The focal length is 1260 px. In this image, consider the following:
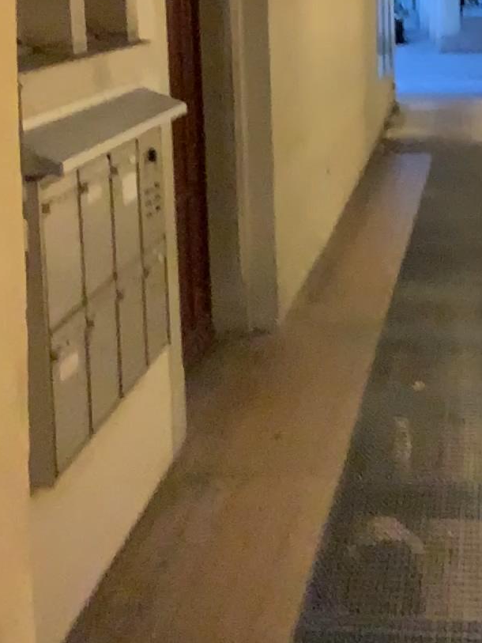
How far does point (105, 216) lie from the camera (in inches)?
151

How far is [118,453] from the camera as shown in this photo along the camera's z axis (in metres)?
4.25

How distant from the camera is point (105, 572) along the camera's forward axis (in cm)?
414

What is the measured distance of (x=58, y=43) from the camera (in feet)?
12.3

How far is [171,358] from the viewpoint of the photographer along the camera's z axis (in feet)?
16.2

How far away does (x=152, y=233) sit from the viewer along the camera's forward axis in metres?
4.50

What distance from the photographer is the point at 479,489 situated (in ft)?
15.2

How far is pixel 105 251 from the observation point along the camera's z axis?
3852 mm

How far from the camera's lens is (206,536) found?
435 cm
